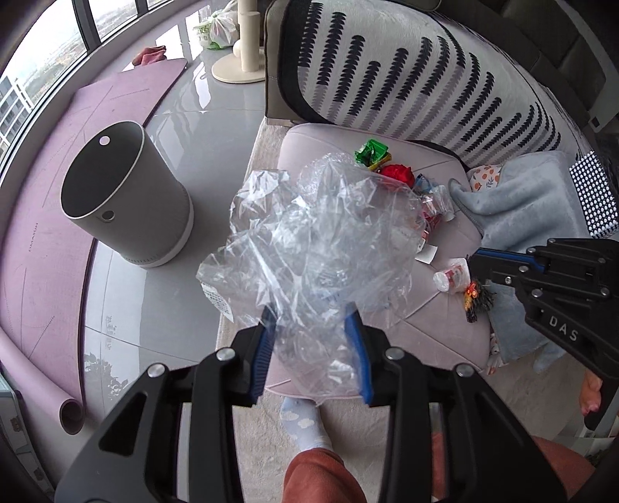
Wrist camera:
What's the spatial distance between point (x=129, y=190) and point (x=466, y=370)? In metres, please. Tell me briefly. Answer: roughly 0.439 meters
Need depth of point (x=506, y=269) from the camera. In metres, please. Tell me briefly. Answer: About 0.115 meters.
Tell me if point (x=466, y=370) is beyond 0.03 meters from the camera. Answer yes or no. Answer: Yes
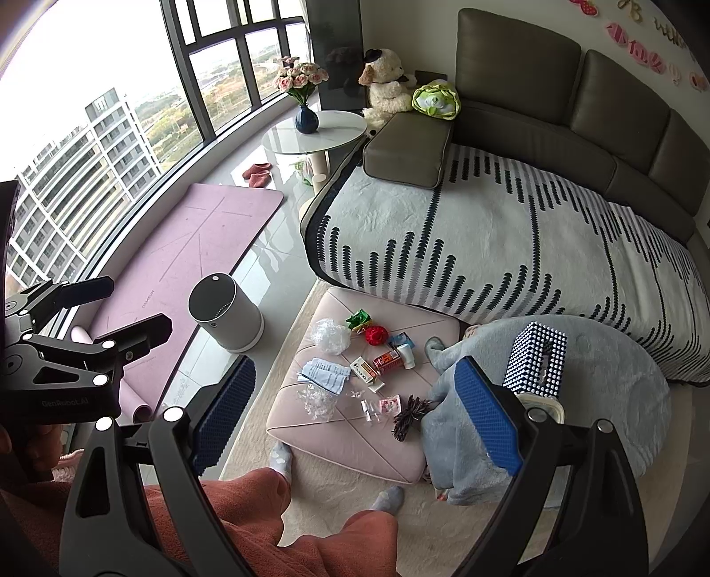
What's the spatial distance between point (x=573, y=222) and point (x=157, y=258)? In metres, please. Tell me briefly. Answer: roughly 2.270 meters
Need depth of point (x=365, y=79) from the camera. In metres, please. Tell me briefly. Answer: About 0.998 meters.
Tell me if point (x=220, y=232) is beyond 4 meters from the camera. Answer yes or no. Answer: No
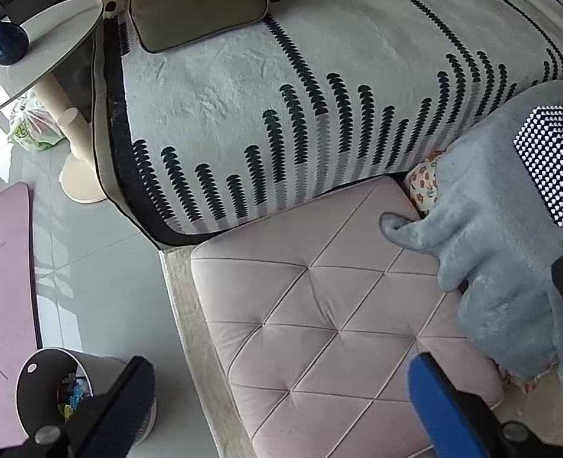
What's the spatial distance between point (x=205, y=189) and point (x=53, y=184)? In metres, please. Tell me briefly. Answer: roughly 0.852 meters
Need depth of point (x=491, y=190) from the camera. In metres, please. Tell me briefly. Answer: About 0.533 meters.
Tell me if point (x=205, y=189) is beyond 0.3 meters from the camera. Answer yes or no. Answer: Yes
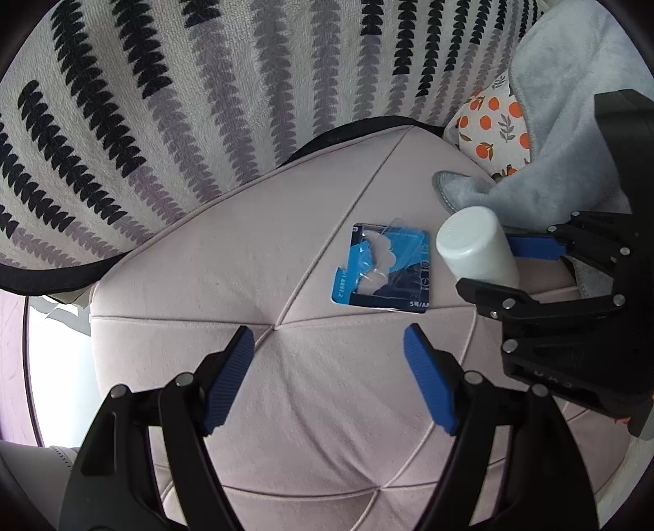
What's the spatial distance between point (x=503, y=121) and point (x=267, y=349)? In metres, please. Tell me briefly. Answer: roughly 0.369 meters
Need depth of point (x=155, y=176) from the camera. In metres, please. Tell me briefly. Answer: About 0.176 meters.
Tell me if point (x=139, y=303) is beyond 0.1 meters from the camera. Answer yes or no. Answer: Yes
